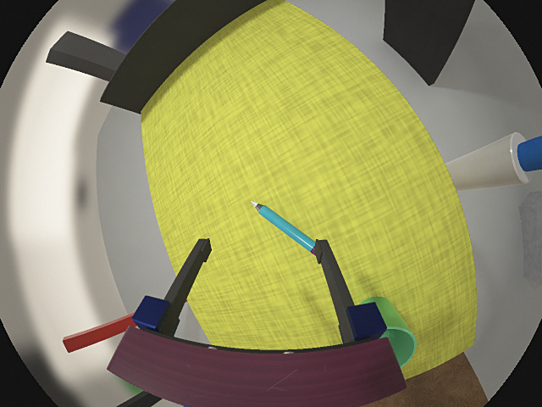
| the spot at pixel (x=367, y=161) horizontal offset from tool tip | 14 cm to the right |
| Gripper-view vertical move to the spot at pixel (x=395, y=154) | up |
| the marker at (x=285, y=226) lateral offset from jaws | 3 cm to the right |
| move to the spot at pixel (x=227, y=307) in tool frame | 8 cm to the left / 21 cm down / 8 cm forward |
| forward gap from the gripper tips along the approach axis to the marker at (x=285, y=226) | 8 cm |
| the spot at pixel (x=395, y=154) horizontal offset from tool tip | 18 cm to the right |
